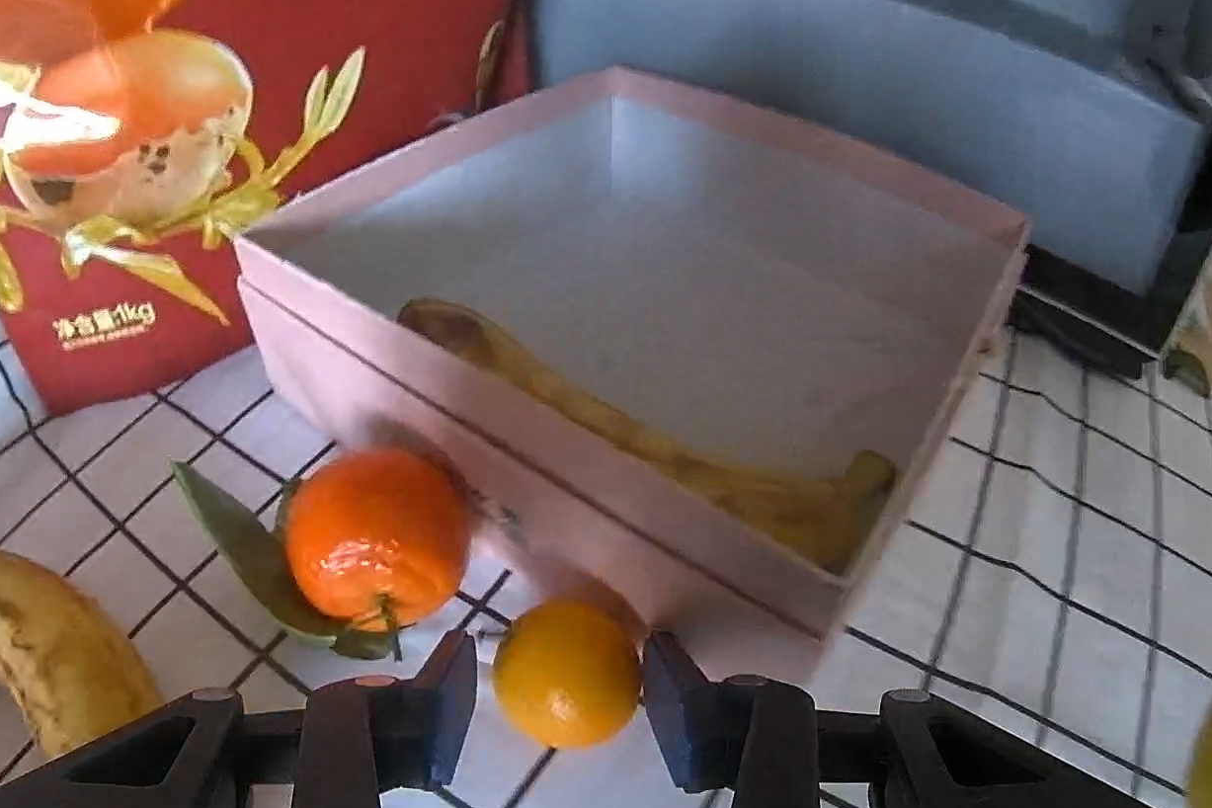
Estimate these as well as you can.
### Is it false that the tangerine at (377,532) sits right of the photo's centre?
Yes

### If the robot was trying to centre the tangerine at (377,532), did its aim overshoot to the right?
Yes

